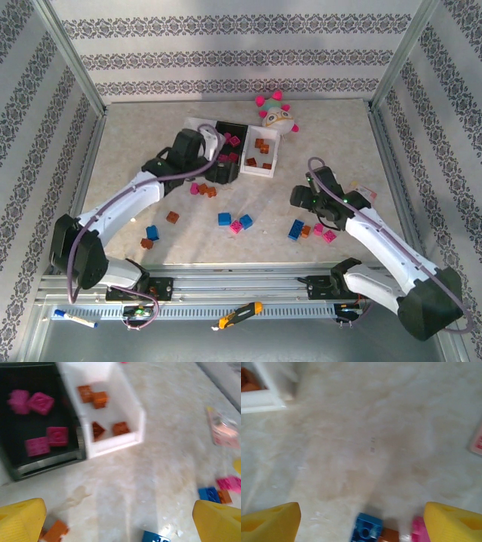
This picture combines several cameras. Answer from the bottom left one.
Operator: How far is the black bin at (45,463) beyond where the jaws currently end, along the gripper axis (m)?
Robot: about 0.133 metres
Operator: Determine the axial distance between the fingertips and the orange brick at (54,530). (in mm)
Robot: about 71 millimetres
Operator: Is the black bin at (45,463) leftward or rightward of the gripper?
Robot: left
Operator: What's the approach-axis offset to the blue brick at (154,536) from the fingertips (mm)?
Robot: about 89 millimetres
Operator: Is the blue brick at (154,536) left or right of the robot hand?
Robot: right
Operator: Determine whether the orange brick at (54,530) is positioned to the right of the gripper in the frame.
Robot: no
